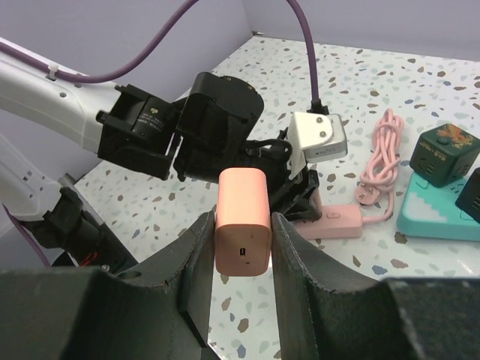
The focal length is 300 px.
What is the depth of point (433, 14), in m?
0.596
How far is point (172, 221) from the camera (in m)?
0.560
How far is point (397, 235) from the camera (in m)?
0.411
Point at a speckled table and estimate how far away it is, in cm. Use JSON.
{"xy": [360, 75], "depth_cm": 65.8}
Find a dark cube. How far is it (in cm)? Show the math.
Location: (442, 154)
Edge pixels: (428, 181), (459, 128)
Span in the image = sqrt((459 - 428)^2 + (181 - 128)^2) = 61 px
Actual span: about 8.0 cm
Distance from the camera = focal length * actual span / span in the image = 300 * 8.0 / 61 = 39.3 cm
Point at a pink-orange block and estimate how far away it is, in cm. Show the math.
Location: (241, 199)
Edge pixels: (243, 168), (243, 276)
Span in the image = 276 - 168 = 108 px
Actual span: about 5.7 cm
Distance from the camera = focal length * actual span / span in the image = 300 * 5.7 / 108 = 15.8 cm
